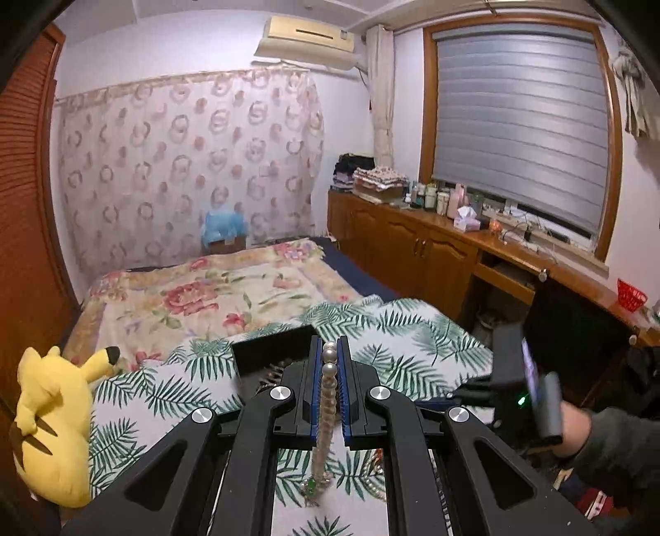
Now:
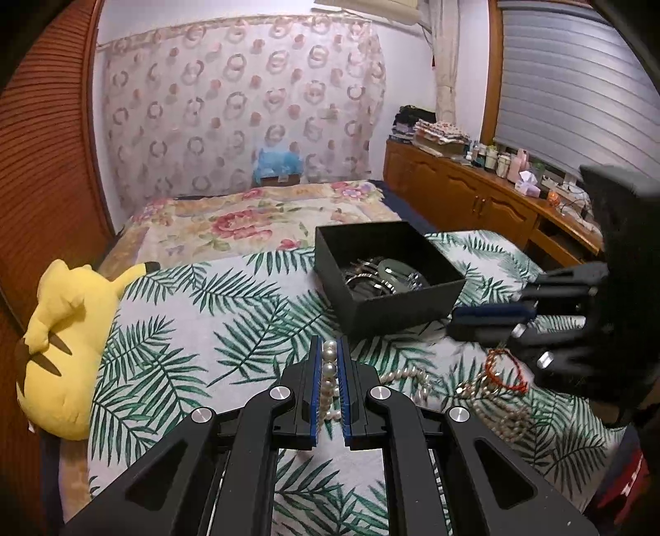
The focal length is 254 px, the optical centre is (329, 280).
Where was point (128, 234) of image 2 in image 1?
[87, 310]
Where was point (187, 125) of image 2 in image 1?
[136, 189]
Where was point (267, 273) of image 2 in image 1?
[201, 379]
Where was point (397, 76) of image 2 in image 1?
[335, 125]
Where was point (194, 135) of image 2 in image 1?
[143, 201]
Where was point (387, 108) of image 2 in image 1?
[327, 158]
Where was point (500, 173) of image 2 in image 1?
[440, 211]
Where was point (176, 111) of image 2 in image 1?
[126, 176]
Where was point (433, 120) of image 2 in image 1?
[372, 165]
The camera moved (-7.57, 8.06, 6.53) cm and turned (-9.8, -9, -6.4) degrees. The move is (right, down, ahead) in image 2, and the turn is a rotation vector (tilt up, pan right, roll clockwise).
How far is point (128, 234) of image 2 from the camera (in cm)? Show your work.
Same point in image 1: (87, 310)
Lens distortion: too large to triangulate
Depth by eye ≈ 86.1 cm
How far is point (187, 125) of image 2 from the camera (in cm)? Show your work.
Same point in image 1: (136, 189)
Lens distortion: too large to triangulate
Depth by eye ≈ 142.3 cm
